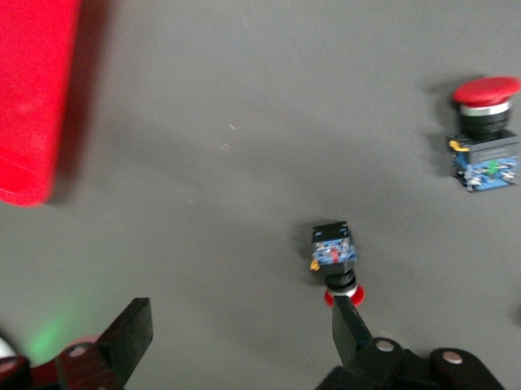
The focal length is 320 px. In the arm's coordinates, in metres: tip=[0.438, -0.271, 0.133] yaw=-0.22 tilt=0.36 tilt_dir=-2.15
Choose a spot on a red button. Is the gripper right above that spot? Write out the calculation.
Red button: at (491, 91)
Spot straight below the gripper: (271, 202)
Error right in the image ≈ 0.152 m
Error up in the image ≈ 0.101 m
Image right, in the arm's axes = (cos(yaw), sin(yaw)) = (cos(-0.22), sin(-0.22)) = (0.976, -0.218)
Image up, in the arm's axes = (-sin(yaw), cos(yaw)) = (0.218, 0.976)
Move = error right * image right + error up * image up = 0.152 * (0.976, -0.218) + 0.101 * (0.218, 0.976) = (0.170, 0.065) m
Goal = tip + move = (0.438, -0.271) + (0.170, 0.065) = (0.608, -0.206) m
Distance to move = sqrt(0.170^2 + 0.065^2) = 0.182 m
Lined up (within 0.02 m)? 0.182 >= 0.02, so no
